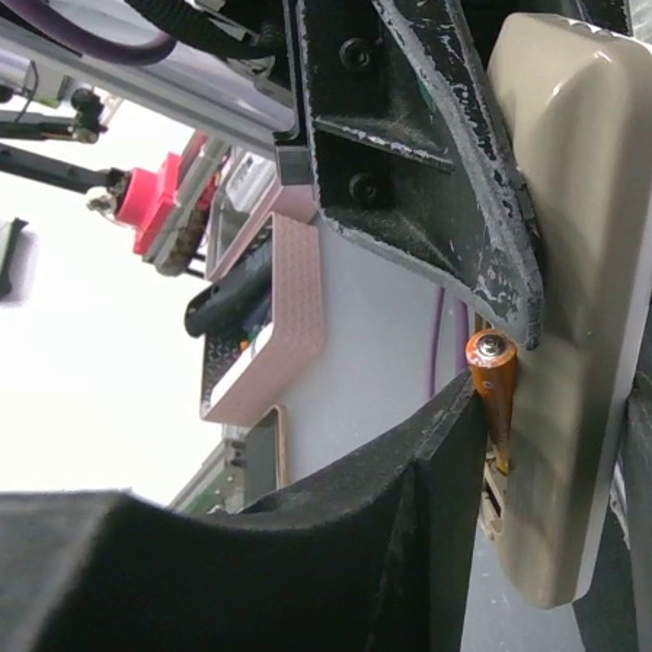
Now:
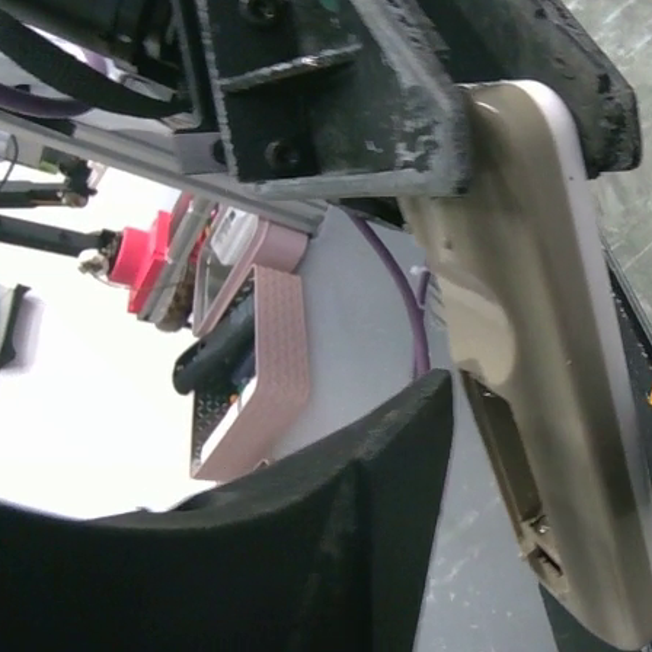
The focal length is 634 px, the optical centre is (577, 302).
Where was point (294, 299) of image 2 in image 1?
[311, 249]
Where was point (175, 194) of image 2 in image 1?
[188, 134]
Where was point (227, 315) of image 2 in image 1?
[242, 261]
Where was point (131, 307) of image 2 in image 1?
[137, 248]
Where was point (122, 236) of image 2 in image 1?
[131, 176]
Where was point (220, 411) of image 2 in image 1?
[230, 355]
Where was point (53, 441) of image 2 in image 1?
[48, 377]
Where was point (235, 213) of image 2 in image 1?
[252, 159]
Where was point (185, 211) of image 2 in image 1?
[196, 155]
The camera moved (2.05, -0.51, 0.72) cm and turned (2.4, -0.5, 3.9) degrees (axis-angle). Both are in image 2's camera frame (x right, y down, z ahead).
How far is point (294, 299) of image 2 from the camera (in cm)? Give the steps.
Same point in image 1: (311, 249)
Lens distortion: small
Without the rotation = (311, 249) rotated by (-2.4, 0.5, -3.9) degrees = (316, 294)
Shift in x = 316 − 294 = 22 px
Pixels from centre = 316 − 577 = -261 px
Depth = (focal length × move right − pixels from centre × move ahead) ÷ shift = (634 × 2.05 − (-261) × 0.72) ÷ 22 = (1299.7 − (-187.92)) ÷ 22 = 1487.62 ÷ 22 = 67.6 cm
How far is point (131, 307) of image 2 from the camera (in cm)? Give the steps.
Same point in image 1: (137, 248)
Lens distortion: small
Without the rotation = (137, 248) rotated by (-2.4, 0.5, -3.9) degrees = (144, 304)
Shift in x = 144 − 131 = 13 px
Pixels from centre = 144 − 577 = -433 px
Depth = (focal length × move right − pixels from centre × move ahead) ÷ shift = (634 × 2.05 − (-433) × 0.72) ÷ 13 = (1299.7 − (-311.76)) ÷ 13 = 1611.46 ÷ 13 = 124.0 cm
